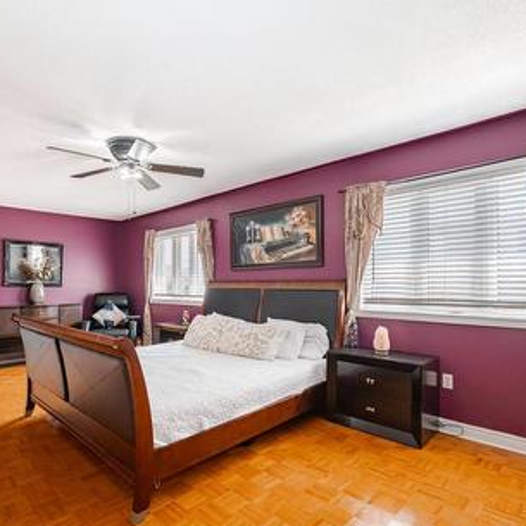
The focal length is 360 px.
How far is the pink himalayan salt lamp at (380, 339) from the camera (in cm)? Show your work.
Edges: (381, 325), (381, 354)
Physical span ≈ 25.2 cm
Span in the image = 354 - 325 = 29 px
Distance from the camera = focal length × physical span / span in the image = 360 × 25.2 / 29 = 312.8 cm
